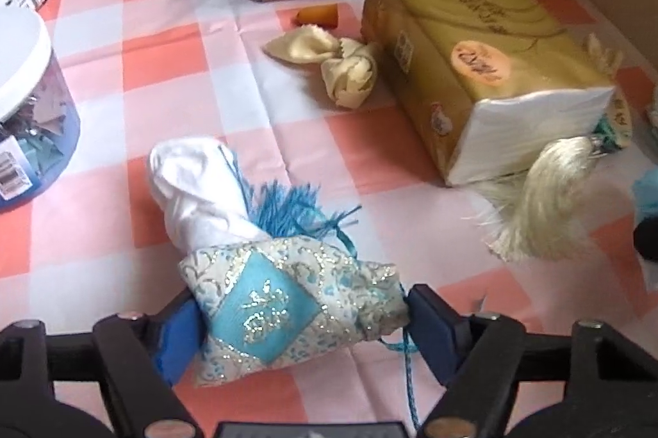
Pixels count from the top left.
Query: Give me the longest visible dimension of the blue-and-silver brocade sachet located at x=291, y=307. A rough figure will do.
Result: Approximately 2 inches.
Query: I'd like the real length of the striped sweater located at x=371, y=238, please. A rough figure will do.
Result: The camera can't see the striped sweater from here.
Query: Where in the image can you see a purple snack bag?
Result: I can't spot any purple snack bag.
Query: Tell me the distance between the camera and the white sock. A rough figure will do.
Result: Approximately 6 inches.
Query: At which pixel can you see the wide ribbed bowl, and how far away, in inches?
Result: I don't see a wide ribbed bowl.
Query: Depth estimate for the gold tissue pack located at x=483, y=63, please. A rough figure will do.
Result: Approximately 8 inches.
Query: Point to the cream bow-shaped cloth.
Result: x=329, y=60
